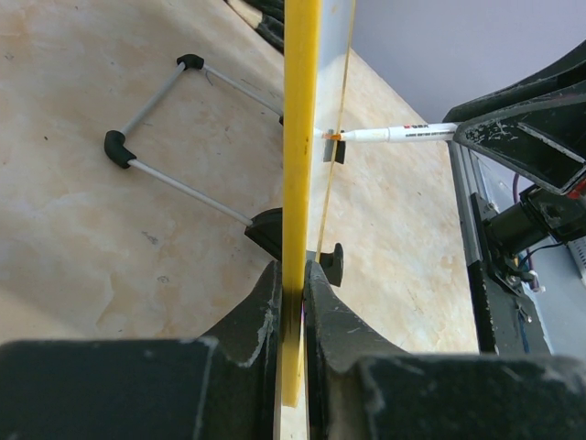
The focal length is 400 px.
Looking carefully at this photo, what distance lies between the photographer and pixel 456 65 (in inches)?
29.34

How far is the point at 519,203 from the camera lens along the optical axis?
1.803ft

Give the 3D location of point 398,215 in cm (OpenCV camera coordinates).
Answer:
(11.8, -0.5, 44.3)

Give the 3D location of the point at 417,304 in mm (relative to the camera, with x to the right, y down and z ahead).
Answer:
(114, 78, 362)

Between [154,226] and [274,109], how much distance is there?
0.209 m

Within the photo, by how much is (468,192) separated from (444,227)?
0.179 m

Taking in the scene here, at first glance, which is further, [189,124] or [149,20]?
[149,20]

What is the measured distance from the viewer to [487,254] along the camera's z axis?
0.526 metres

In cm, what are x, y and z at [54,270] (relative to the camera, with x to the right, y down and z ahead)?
(-11.1, 2.4, 18.2)

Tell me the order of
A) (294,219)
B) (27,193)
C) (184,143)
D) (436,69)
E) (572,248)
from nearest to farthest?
1. (294,219)
2. (27,193)
3. (184,143)
4. (436,69)
5. (572,248)

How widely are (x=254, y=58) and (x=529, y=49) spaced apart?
21.96 inches

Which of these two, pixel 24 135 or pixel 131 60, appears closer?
pixel 24 135

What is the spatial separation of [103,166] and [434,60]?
0.698 metres

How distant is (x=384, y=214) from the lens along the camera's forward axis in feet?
1.387

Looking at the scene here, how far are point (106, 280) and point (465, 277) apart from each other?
1.314 feet

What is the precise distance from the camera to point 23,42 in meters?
0.244

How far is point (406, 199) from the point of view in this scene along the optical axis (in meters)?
0.483

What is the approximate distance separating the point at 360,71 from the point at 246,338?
65.5 cm

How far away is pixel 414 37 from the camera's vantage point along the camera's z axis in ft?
2.398

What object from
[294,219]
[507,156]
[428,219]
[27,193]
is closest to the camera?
[294,219]

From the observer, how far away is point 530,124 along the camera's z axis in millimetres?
231

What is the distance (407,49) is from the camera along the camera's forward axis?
746 mm

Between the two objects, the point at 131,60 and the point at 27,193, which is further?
the point at 131,60
